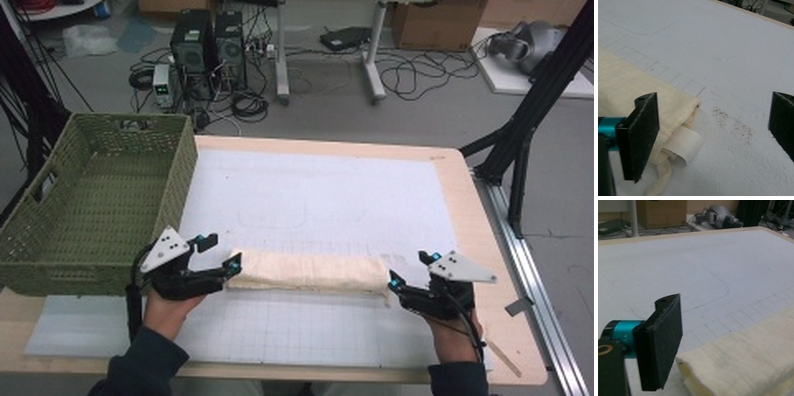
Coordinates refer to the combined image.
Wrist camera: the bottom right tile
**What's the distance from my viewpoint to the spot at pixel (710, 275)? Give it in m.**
0.336 m

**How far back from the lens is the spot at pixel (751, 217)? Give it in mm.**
1375 mm

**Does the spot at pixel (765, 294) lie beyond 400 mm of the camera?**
No

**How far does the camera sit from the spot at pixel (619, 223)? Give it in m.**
2.201 m

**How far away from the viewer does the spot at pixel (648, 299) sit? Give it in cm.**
27.0 cm

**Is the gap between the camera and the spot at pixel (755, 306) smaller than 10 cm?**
No

